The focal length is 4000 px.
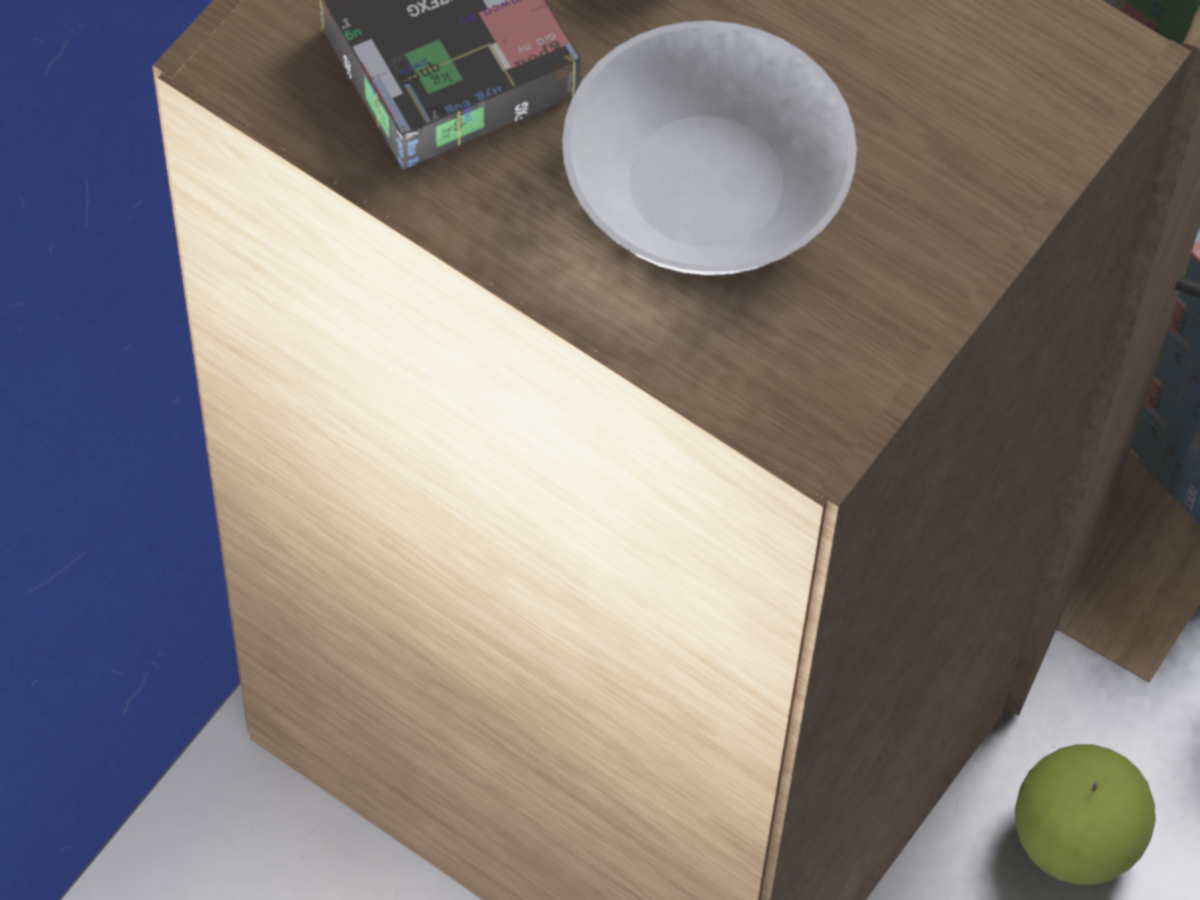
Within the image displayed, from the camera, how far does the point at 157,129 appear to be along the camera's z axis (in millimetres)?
3152

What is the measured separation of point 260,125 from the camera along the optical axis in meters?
1.622

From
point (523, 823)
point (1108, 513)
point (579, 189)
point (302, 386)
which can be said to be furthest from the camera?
point (1108, 513)

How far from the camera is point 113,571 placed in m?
2.977

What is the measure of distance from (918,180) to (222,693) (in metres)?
1.408

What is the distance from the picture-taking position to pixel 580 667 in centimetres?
184.3

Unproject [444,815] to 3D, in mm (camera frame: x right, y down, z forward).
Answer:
(-83, 195, 2136)

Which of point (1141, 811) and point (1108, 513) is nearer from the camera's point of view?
point (1141, 811)

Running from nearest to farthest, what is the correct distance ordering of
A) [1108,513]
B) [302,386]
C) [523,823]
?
[302,386] → [523,823] → [1108,513]

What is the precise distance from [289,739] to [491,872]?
0.139m

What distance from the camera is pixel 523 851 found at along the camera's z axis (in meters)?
2.099

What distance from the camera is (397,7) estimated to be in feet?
5.307

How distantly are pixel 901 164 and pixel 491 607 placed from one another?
0.347 meters

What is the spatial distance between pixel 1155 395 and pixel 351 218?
0.778m

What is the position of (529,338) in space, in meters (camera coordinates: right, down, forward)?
(-0.028, -0.045, 1.599)

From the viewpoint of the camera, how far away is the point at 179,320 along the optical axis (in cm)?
307.5

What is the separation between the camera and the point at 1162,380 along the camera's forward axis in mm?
2253

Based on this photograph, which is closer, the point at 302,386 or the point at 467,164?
the point at 467,164

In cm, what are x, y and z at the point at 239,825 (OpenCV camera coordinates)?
(-20.1, 20.9, 222.7)

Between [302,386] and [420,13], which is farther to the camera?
[302,386]

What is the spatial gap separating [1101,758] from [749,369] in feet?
2.220

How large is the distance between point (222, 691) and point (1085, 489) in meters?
1.076

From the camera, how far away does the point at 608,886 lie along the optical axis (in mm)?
2057
